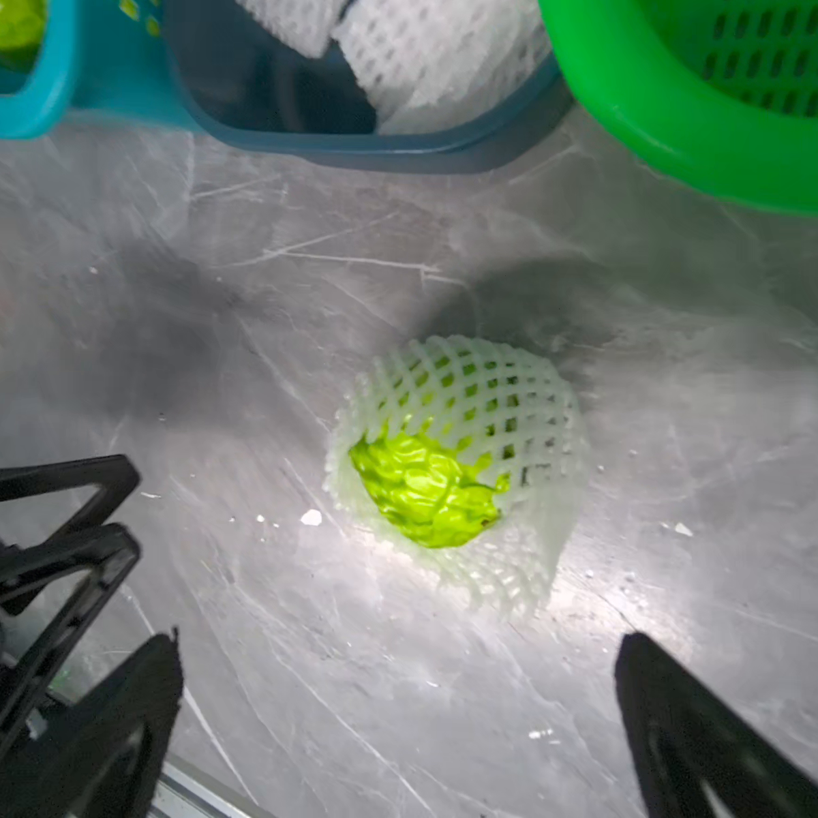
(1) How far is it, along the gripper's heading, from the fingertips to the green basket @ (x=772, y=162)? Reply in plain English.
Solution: Only counting the approach direction, the green basket is forward of the fingertip plane by 36 mm.
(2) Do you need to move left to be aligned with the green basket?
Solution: no
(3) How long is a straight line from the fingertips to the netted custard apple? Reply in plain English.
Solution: Distance from the claw tips to the netted custard apple is estimated at 63 mm.
